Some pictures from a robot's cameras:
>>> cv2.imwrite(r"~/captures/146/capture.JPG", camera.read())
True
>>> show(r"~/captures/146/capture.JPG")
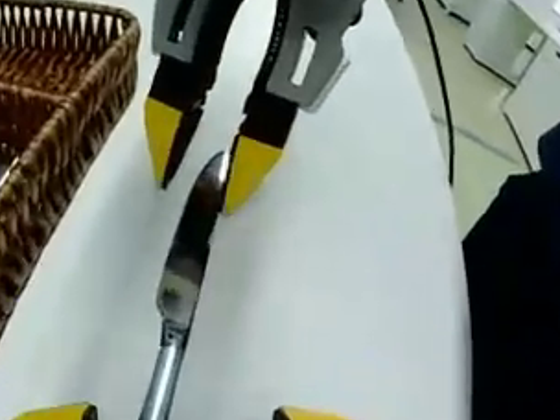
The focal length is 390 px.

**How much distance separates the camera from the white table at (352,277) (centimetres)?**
About 20.6 centimetres.

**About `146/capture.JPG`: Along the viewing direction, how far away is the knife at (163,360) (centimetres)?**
About 14.3 centimetres.

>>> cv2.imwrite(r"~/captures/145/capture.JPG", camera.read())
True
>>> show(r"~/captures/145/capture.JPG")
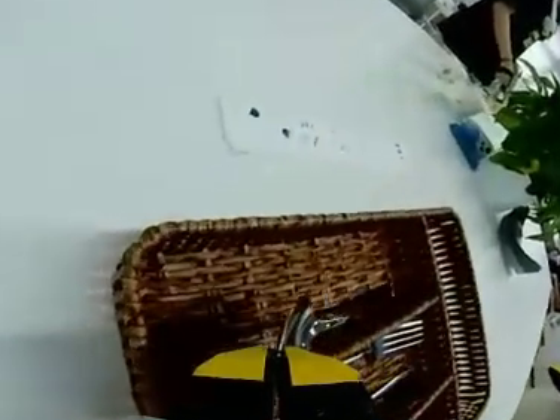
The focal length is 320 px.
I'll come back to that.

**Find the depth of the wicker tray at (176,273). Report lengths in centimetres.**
About 16.9 centimetres.

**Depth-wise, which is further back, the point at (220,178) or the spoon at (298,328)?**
The point at (220,178).

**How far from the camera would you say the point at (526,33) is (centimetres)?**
About 86.5 centimetres.

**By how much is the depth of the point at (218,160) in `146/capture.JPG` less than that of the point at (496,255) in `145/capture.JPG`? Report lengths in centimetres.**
33.7 centimetres.

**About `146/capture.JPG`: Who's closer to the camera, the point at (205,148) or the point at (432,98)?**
The point at (205,148).

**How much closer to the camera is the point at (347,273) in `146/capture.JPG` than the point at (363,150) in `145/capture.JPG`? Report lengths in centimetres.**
13.0 centimetres.

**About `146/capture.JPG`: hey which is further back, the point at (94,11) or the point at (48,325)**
The point at (94,11).

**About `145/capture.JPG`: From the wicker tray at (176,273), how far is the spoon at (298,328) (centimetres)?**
About 7.8 centimetres.

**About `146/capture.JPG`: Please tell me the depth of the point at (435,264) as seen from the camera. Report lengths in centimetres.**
About 23.6 centimetres.

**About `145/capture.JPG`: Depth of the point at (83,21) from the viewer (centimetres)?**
About 17.8 centimetres.

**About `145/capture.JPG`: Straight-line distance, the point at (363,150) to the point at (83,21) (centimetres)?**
About 30.5 centimetres.

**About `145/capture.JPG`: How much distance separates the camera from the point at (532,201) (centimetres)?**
About 49.6 centimetres.

